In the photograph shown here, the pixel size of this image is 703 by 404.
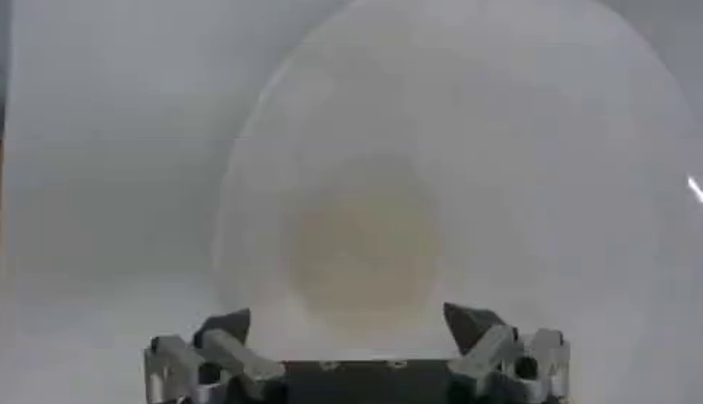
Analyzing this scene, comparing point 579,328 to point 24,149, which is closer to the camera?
point 24,149

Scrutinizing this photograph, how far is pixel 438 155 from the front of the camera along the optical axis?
0.280 meters

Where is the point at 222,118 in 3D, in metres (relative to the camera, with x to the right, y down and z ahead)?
(-0.069, -0.044, 0.252)

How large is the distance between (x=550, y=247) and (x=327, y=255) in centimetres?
14.2

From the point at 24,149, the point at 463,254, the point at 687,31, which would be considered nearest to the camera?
the point at 24,149

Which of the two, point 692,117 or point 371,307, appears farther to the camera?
point 692,117

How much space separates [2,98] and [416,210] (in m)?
0.735

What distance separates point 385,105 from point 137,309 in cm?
17.3

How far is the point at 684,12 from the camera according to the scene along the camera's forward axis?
332mm

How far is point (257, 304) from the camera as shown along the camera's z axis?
0.253 m

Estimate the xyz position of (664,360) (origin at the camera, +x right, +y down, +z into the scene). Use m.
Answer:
(0.210, 0.107, 0.326)

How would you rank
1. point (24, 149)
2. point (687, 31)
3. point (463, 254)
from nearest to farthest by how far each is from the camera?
point (24, 149) < point (463, 254) < point (687, 31)

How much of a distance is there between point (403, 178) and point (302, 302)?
0.090 m

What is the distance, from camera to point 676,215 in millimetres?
323

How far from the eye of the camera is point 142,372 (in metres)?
0.241

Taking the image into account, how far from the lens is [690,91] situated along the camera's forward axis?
334 millimetres

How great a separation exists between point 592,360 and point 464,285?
0.345ft

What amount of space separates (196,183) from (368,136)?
0.319 ft

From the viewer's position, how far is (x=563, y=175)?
0.990ft

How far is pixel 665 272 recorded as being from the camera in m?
0.324

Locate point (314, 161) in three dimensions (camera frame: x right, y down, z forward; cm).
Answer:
(-2.1, -2.2, 26.0)

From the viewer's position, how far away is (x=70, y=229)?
0.761 ft

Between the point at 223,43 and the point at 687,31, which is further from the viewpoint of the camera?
the point at 687,31
